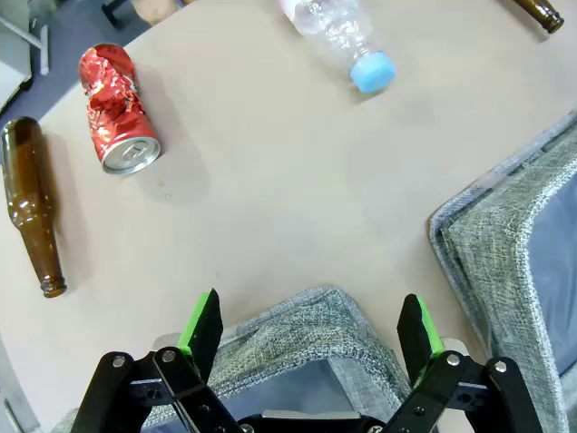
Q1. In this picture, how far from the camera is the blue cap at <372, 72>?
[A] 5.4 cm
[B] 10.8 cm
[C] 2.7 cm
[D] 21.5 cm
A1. D

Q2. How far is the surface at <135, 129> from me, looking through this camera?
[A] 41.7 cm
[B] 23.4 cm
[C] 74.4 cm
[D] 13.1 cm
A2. B

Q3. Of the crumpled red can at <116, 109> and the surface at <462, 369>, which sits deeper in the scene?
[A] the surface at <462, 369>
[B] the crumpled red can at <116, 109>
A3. B

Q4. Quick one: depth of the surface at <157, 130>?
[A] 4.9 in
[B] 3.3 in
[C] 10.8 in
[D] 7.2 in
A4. C

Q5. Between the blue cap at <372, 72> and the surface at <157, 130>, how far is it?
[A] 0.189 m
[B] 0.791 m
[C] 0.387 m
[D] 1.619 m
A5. A

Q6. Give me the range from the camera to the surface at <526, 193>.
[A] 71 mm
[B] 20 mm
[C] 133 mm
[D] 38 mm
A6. C

